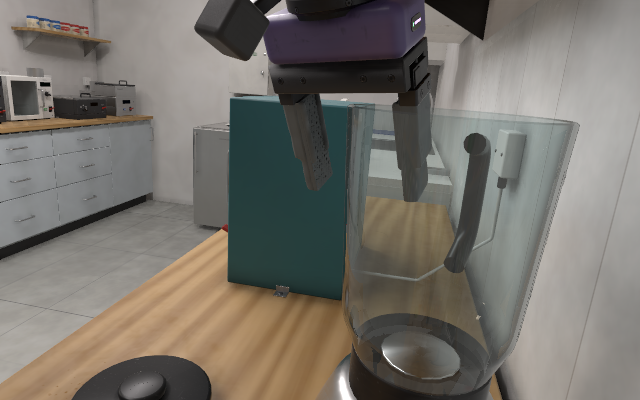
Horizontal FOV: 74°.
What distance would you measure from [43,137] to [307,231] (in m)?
2.85

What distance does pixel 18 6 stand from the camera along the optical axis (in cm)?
320.0

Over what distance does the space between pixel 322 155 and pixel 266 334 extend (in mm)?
391

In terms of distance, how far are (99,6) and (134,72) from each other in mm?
658

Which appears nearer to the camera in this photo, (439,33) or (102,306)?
(439,33)

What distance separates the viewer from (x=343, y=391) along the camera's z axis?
1.027 feet

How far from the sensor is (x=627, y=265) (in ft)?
1.05

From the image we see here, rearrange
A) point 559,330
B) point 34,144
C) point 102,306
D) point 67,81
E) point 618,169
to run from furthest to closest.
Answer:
point 67,81 > point 34,144 > point 102,306 > point 559,330 > point 618,169

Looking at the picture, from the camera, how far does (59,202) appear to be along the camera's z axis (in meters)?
3.05

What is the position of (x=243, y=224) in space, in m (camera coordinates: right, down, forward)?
(-0.137, 0.044, 0.757)

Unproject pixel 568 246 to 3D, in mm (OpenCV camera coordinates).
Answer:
(254, 48, 432)

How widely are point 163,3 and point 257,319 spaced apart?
3.88 m

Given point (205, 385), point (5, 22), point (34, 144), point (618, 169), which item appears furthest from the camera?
point (5, 22)

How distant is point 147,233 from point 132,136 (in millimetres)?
972

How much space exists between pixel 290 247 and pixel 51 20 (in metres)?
3.69

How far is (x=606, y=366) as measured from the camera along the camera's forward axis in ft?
1.09

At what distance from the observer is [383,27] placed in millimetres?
232

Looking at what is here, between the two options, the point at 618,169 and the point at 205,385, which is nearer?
the point at 618,169

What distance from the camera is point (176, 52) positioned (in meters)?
3.85

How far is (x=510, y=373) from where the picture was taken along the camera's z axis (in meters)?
0.57

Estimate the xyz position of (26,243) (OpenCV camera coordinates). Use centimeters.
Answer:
(-202.4, 30.0, 291.0)

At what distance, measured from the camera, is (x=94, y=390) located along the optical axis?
1.533ft

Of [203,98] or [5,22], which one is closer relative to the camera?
[5,22]
